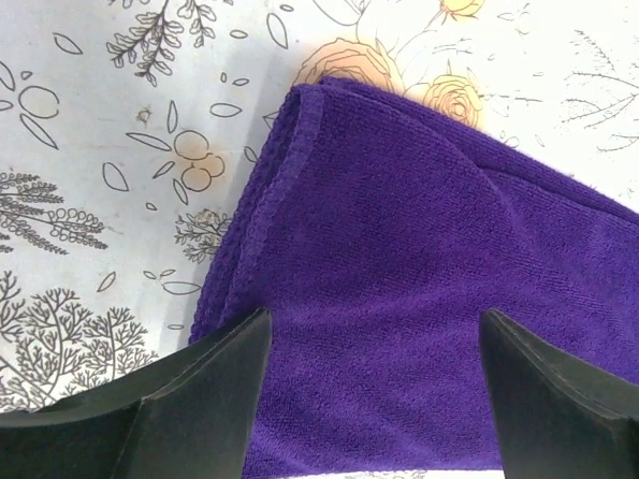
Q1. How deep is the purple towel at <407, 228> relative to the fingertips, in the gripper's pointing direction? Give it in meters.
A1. 0.041

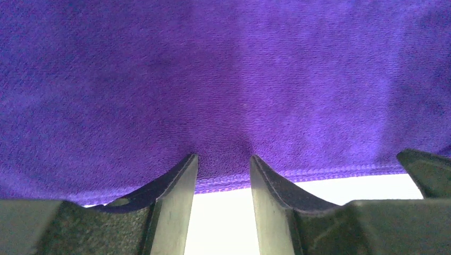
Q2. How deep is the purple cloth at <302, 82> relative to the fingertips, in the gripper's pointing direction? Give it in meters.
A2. 0.034

